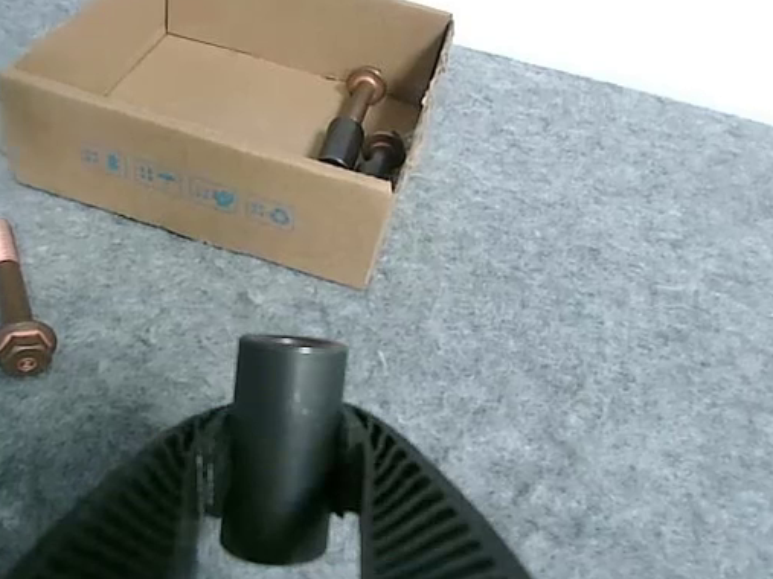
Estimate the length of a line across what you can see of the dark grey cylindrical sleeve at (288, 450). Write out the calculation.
Real span: about 1.7 cm
Edge pixels: (235, 445), (333, 455)
Span in pixels = sqrt((333 - 235)^2 + (455 - 445)^2) = 99 px
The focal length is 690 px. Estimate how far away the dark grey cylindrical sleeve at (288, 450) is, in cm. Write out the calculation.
Depth = focal length * real span / span in pixels = 690 * 1.7 / 99 = 11.8 cm
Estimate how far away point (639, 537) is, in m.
0.216
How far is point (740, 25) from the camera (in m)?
0.388
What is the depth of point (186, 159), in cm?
24.9
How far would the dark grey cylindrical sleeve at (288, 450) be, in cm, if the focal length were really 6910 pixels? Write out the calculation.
Depth = focal length * real span / span in pixels = 6910 * 1.7 / 99 = 118.7 cm
